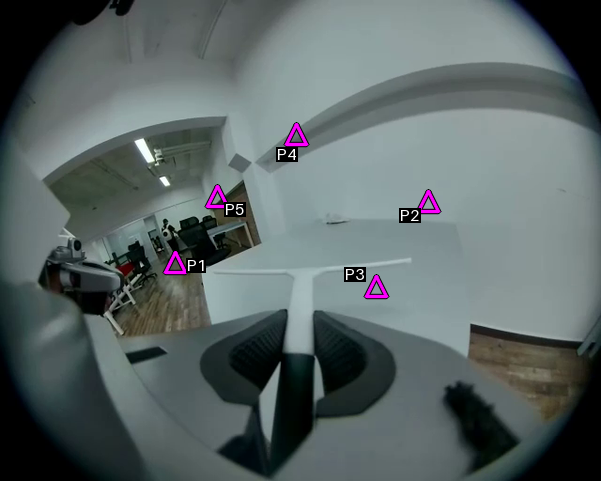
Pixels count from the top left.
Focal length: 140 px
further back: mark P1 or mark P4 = mark P1
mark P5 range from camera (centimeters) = 350
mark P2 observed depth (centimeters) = 61
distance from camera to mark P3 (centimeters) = 34
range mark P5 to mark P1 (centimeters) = 286
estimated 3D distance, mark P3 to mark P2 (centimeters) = 65
